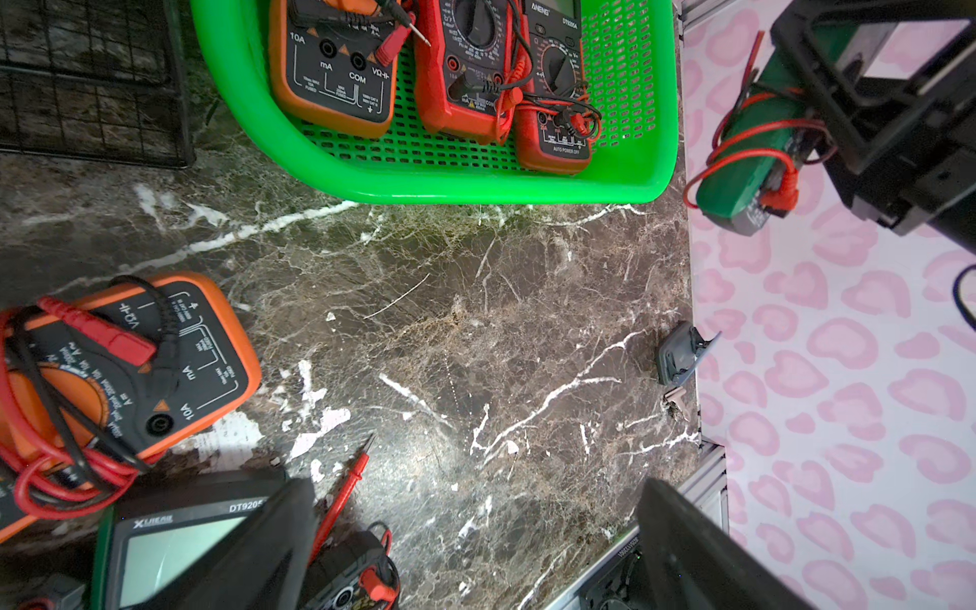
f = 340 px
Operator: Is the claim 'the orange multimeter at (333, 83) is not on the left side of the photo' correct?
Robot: No
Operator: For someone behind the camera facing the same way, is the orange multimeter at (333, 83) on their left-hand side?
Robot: Yes
